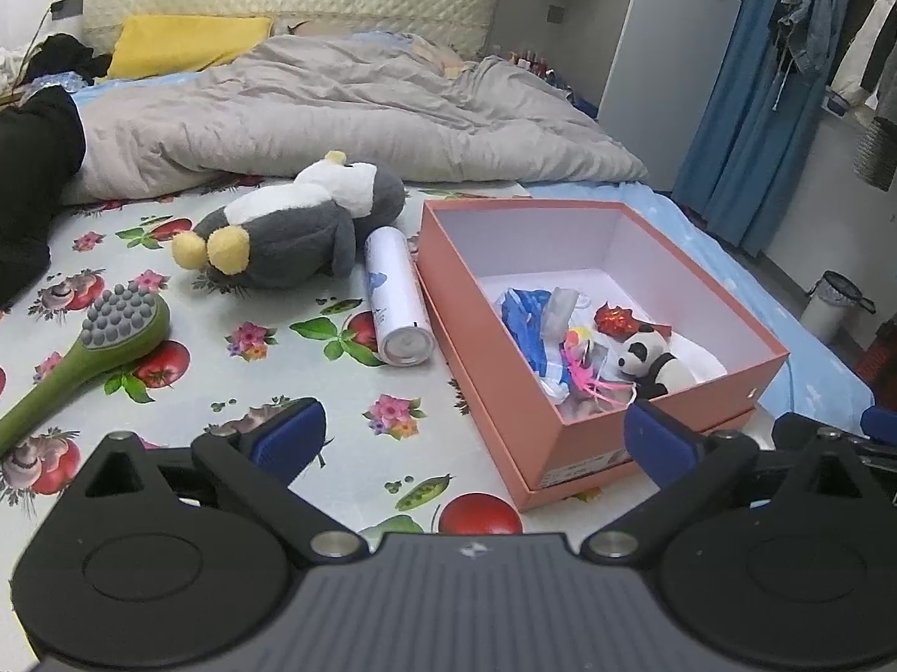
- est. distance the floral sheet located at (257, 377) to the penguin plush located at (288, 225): 16.2 centimeters
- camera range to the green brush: 36.8 centimeters
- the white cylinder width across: 5.9 centimeters
